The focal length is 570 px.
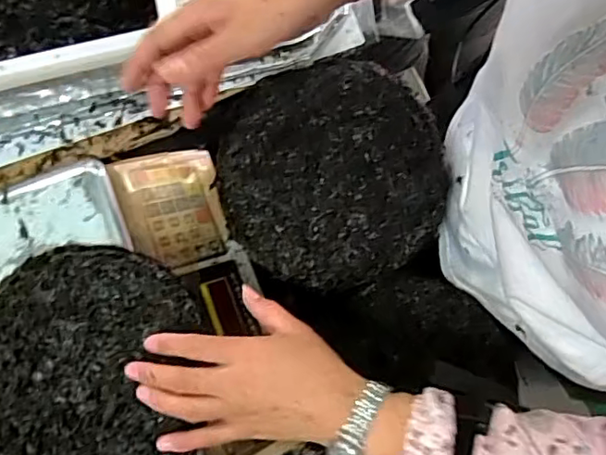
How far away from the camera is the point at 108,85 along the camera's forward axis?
656 mm

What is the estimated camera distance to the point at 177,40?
0.403 m

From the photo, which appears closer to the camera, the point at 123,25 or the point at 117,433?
the point at 117,433

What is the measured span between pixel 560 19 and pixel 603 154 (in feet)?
0.221

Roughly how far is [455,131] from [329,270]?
19.1 centimetres

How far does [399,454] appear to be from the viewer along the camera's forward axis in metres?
0.394

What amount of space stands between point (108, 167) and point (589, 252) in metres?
0.444

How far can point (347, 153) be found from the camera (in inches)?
20.35

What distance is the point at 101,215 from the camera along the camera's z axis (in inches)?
20.81

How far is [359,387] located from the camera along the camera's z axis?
0.423 metres

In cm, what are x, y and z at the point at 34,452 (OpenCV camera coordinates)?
(-21.2, 17.7, 46.6)

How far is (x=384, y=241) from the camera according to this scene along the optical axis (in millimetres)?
508

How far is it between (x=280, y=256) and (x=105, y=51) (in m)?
0.260

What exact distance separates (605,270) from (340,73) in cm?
31.8

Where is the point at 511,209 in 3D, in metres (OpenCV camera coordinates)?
(0.132, -0.012, 0.355)

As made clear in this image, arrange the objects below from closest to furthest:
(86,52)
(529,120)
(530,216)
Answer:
(529,120)
(530,216)
(86,52)

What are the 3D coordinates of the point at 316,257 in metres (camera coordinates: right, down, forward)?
(0.013, 0.026, 0.515)

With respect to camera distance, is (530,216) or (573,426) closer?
(530,216)

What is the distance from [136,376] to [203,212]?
8.10 inches

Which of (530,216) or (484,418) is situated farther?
(484,418)

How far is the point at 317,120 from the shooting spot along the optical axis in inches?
20.59

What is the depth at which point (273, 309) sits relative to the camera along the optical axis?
0.476 metres

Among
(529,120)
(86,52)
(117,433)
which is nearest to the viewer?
(529,120)
